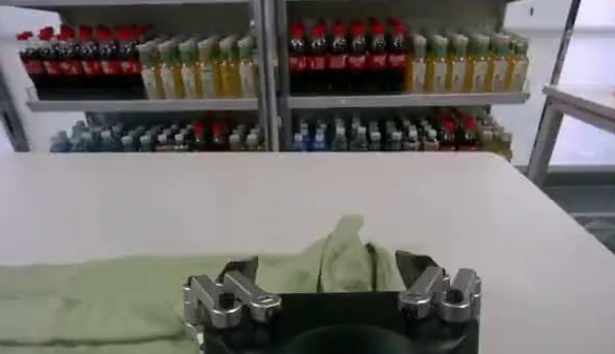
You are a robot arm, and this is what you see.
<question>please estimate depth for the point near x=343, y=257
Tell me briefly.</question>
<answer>About 335 mm from the camera.</answer>
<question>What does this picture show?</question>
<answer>A robot gripper is held over a white table with a crumpled piece of fabric on it, in front of shelves stocked with bottled drinks.</answer>
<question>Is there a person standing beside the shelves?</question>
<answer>No, nobody is visible.</answer>
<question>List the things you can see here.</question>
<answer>A black and silver gripper, a light green cloth, a white table, metal shelves, and many bottles with red, white, green and blue caps or contents.</answer>
